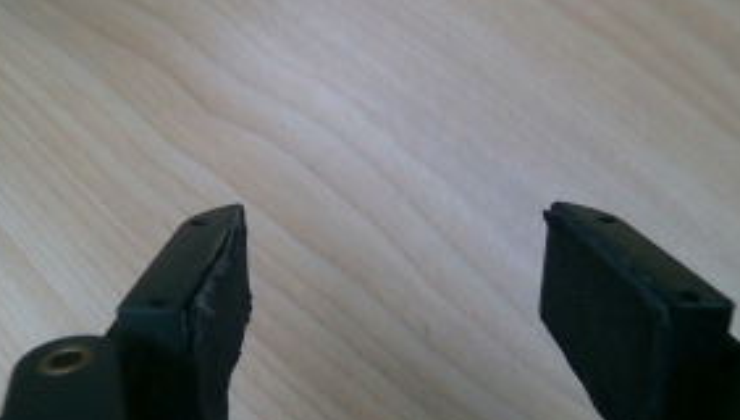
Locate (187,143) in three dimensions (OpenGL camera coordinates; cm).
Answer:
(-5.7, 2.1, -17.4)

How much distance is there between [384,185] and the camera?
0.171 metres

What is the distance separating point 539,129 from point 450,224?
0.140ft

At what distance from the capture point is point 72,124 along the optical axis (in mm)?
175

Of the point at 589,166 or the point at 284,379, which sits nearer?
the point at 284,379

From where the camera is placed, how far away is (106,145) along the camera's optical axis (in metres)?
0.173

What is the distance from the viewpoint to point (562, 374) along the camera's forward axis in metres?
0.155

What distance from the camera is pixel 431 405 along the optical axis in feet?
0.499

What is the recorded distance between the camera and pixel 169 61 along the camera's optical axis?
0.601ft

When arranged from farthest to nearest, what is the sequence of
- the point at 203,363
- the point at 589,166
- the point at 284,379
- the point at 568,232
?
the point at 589,166 > the point at 284,379 > the point at 568,232 > the point at 203,363

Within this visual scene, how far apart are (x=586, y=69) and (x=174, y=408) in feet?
0.542

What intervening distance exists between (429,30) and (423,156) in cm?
4.6

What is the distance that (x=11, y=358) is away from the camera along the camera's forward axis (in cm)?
15.3

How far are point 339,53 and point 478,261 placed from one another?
80 millimetres

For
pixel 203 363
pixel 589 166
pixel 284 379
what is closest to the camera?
pixel 203 363

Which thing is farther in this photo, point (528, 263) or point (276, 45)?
point (276, 45)

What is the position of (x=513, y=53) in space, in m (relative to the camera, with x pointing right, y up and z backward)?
(0.047, 0.051, -0.187)

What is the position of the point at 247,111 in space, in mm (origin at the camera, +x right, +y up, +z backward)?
(-39, 31, -178)

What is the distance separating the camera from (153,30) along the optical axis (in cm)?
18.7

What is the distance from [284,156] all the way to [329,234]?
29 millimetres

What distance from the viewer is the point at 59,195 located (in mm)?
168

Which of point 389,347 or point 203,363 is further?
point 389,347

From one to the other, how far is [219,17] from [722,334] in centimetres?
17.1
